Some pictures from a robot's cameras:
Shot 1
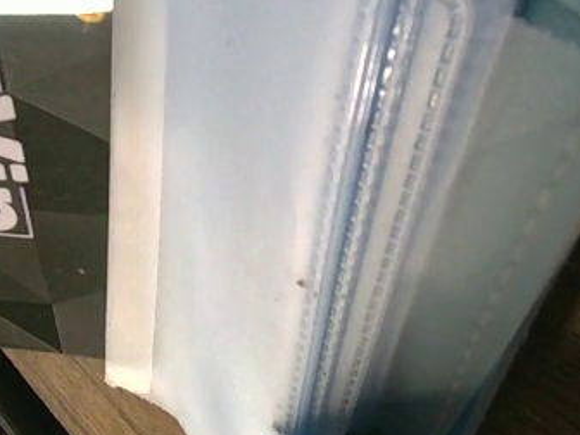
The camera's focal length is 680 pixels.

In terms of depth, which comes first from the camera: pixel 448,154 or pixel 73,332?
Pixel 448,154

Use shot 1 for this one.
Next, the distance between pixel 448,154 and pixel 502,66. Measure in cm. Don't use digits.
One centimetre

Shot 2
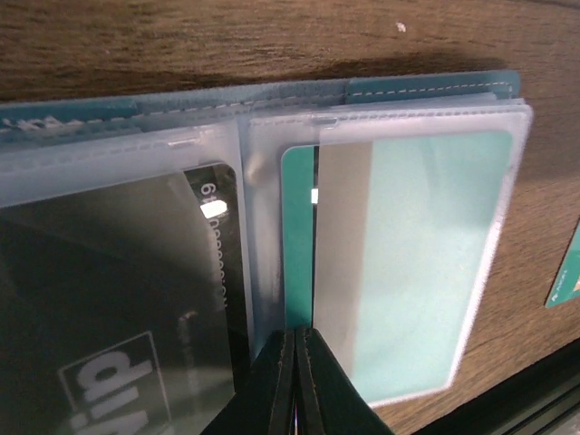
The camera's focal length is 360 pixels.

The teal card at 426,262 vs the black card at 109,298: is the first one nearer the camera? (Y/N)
N

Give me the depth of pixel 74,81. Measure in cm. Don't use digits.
Six centimetres

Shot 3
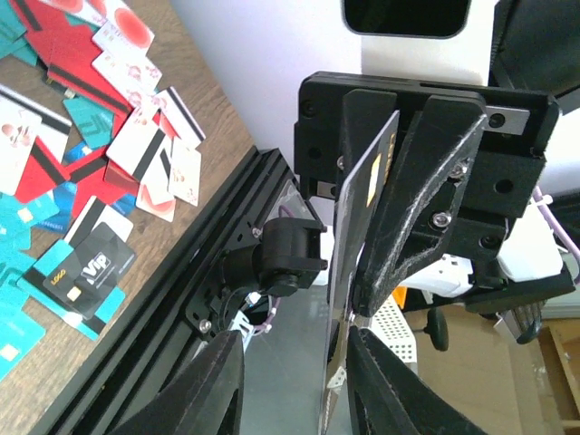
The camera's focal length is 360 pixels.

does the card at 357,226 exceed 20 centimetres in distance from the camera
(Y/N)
N

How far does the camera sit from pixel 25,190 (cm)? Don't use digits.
Thirty-one centimetres

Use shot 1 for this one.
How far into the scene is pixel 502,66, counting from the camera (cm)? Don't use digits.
Six centimetres

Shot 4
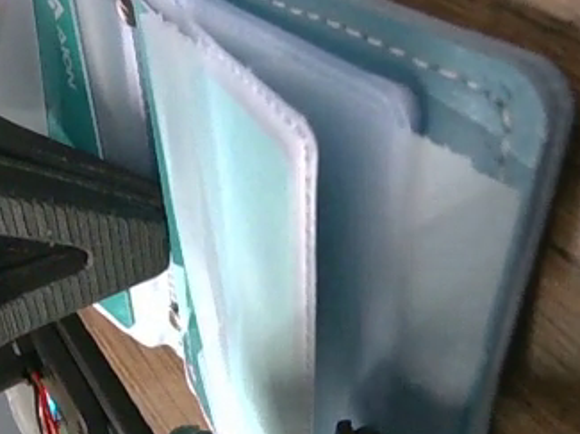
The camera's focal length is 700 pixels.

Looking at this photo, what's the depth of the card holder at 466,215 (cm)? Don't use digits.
Seven centimetres

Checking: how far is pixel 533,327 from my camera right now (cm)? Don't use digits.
Seven centimetres

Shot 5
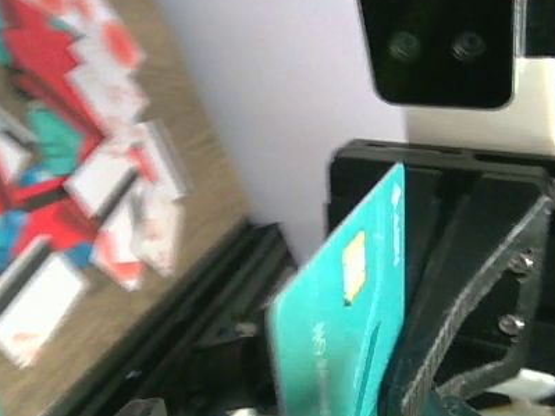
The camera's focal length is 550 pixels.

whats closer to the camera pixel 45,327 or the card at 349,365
The card at 349,365

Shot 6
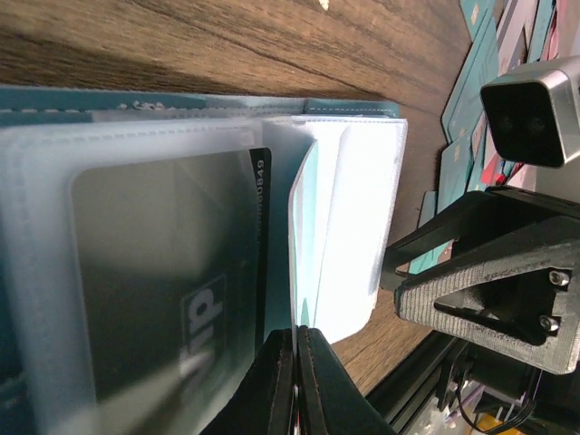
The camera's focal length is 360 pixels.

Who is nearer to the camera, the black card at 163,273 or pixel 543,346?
The black card at 163,273

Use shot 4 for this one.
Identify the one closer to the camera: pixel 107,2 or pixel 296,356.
Pixel 296,356

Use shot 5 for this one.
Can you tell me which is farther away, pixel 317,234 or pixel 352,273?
Pixel 317,234

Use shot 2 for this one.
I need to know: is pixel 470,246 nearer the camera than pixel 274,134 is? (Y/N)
N

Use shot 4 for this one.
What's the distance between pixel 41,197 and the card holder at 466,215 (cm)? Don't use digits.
Eight centimetres

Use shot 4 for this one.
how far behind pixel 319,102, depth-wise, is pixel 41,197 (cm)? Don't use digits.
Four centimetres

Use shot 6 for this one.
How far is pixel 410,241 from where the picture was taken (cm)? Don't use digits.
Eighteen centimetres

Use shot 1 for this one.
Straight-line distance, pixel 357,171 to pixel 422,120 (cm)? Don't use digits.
One centimetre

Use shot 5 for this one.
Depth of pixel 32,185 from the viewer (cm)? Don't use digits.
Forty-two centimetres

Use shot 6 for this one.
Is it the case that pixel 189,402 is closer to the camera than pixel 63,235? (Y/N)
N

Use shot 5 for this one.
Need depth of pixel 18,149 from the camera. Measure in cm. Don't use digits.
Forty-two centimetres

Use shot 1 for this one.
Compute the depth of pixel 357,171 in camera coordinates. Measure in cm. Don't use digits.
Seven centimetres

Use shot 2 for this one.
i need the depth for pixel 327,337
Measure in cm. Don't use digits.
Ten centimetres

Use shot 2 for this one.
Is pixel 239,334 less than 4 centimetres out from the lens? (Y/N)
N

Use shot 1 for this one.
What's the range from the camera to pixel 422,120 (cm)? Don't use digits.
Six centimetres

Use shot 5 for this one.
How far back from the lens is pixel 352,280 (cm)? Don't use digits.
Nine centimetres

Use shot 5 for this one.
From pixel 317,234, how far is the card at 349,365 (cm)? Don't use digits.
Sixty-eight centimetres

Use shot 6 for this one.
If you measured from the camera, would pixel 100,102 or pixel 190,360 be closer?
Pixel 100,102

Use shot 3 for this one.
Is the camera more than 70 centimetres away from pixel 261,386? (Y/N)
N

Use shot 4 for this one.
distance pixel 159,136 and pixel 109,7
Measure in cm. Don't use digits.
Two centimetres

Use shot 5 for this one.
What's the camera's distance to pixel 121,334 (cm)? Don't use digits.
Forty-five centimetres

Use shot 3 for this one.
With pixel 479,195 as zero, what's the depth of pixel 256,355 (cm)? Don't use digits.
Thirty-six centimetres

